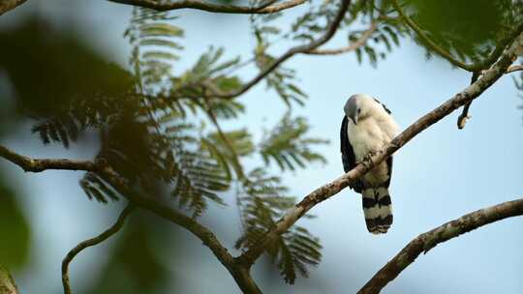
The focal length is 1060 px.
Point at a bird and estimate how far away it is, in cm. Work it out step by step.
Location: (364, 144)
Endpoints: (361, 94), (379, 233)
Size in the image = √((379 - 361)² + (233 - 94)²) = 140 px
Actual size ≈ 31.0 cm
Depth = focal length × actual size / size in the image = 1060 × 31.0 / 140 = 234.7 cm
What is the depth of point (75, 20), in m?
0.95
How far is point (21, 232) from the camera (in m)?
0.94
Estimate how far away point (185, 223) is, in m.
0.95
